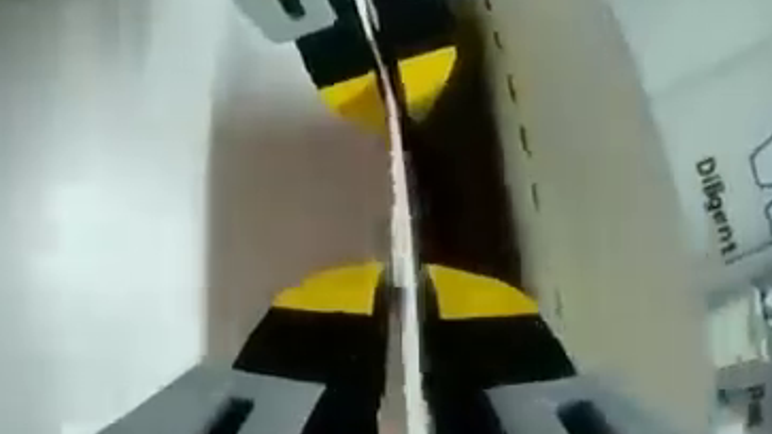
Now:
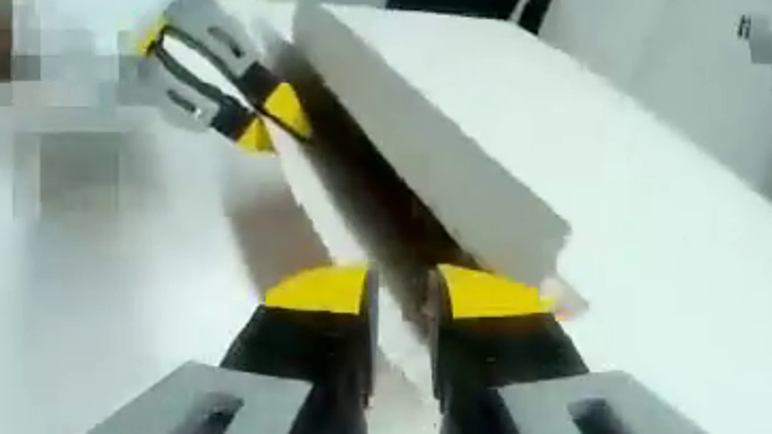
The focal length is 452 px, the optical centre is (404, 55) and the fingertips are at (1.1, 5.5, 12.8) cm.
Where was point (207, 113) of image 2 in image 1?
[308, 25]
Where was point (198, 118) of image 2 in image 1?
[292, 23]
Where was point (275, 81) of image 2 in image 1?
[441, 40]
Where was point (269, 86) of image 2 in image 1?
[427, 39]
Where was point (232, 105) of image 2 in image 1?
[351, 29]
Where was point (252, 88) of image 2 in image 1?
[399, 27]
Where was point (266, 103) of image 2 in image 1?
[404, 60]
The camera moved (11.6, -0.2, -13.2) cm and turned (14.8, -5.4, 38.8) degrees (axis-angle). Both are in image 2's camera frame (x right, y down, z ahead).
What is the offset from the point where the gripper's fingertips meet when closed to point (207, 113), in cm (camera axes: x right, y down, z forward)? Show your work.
Match in image 1: (308, 25)
Lens distortion: too large to triangulate
Estimated depth ≈ 25.8 cm
Right of the camera ≈ -12.1 cm
Down from the camera ≈ 3.6 cm
Offset = (right, down, depth) - fingertips = (-12.1, 3.6, 25.8) - (1.1, 5.5, 12.8) = (-13.2, -1.9, 13.0) cm
Between the fingers? no
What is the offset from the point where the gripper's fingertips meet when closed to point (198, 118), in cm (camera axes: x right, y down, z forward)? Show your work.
Match in image 1: (292, 23)
Lens distortion: too large to triangulate
Estimated depth ≈ 25.5 cm
Right of the camera ≈ -12.6 cm
Down from the camera ≈ 3.8 cm
Offset = (right, down, depth) - fingertips = (-12.6, 3.8, 25.5) - (1.1, 5.5, 12.8) = (-13.7, -1.7, 12.7) cm
Between the fingers? no
